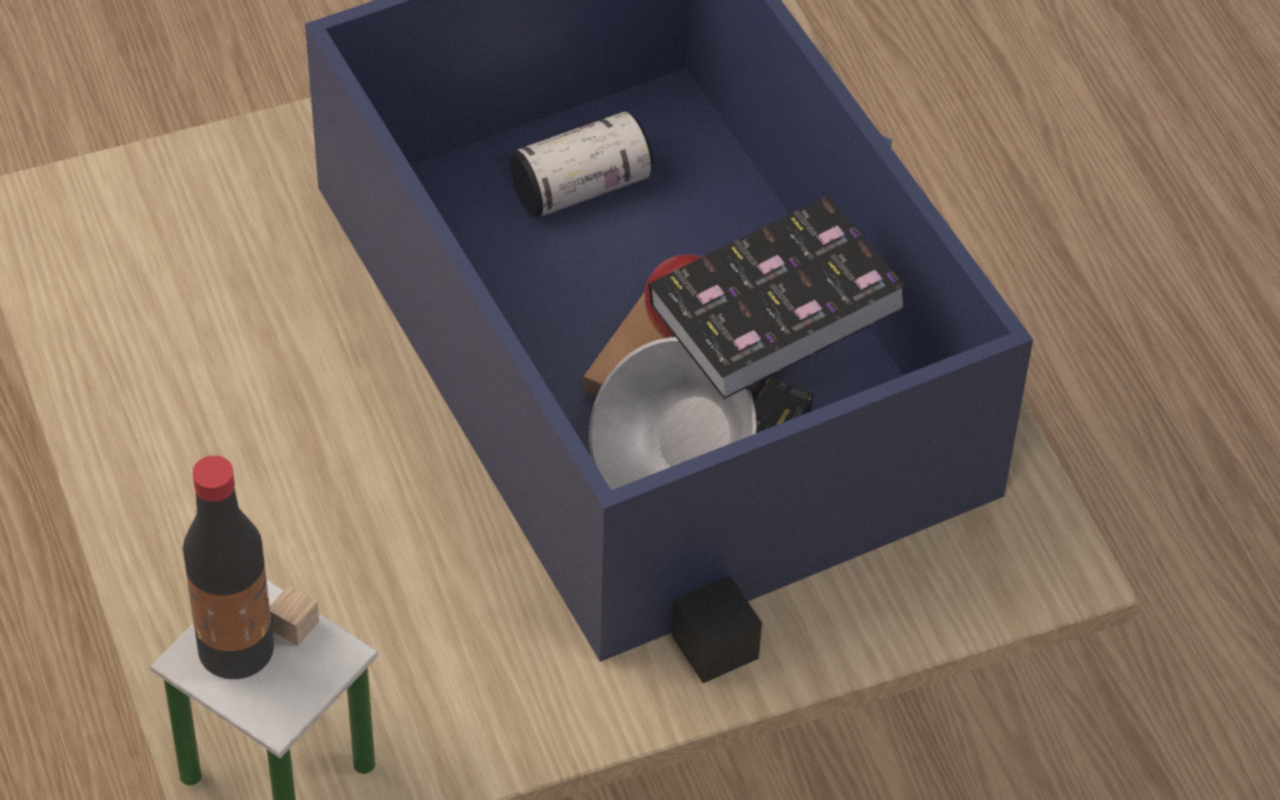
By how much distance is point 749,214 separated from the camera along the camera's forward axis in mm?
3101

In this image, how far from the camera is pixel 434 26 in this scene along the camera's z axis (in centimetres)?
300.3

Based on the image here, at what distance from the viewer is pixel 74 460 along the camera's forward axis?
2.91 meters

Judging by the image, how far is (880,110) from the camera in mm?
4043

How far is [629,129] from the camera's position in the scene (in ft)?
10.09

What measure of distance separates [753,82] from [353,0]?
3.896ft

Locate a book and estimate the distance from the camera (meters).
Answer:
(776, 296), 2.805 meters

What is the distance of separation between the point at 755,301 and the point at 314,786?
1.816ft

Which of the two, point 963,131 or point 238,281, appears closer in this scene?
point 238,281

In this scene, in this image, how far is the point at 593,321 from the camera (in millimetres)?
3016

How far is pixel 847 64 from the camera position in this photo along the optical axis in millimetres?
4091

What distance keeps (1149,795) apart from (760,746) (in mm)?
411

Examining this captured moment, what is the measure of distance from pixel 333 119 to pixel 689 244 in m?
0.36

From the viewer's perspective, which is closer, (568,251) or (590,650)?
(590,650)

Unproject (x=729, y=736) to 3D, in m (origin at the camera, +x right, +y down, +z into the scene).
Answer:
(0.075, 0.283, 2.759)

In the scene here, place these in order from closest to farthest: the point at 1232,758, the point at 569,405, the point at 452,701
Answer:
1. the point at 452,701
2. the point at 569,405
3. the point at 1232,758

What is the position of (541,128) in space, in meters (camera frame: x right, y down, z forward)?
(-0.095, -0.262, 3.164)

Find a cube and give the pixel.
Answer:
(294, 615)

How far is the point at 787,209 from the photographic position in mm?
3103
